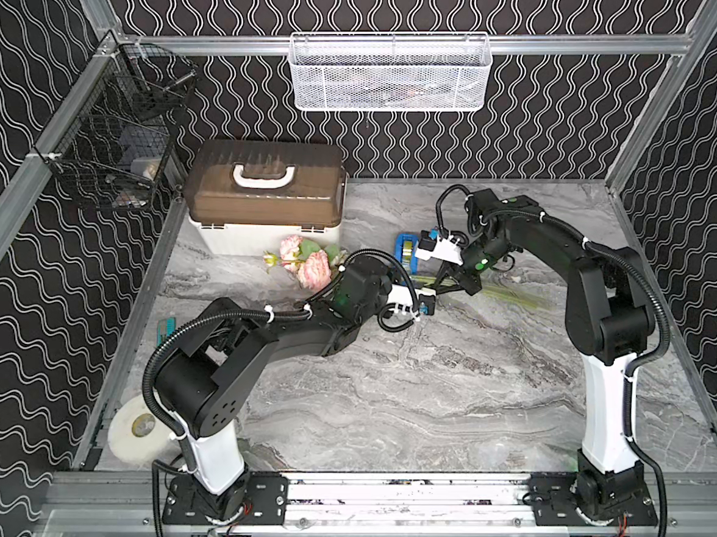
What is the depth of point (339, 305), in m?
0.741
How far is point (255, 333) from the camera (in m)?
0.503
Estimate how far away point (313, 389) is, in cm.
88.0
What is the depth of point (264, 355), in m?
0.497
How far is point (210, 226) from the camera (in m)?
0.961
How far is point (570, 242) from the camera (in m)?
0.648
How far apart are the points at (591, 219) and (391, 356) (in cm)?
63.3
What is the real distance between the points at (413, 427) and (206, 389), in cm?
48.1
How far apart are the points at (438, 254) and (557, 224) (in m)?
0.248
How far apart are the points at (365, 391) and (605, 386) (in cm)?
43.7
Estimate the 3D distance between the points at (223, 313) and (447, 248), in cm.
46.3
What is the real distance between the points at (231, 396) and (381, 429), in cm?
43.8
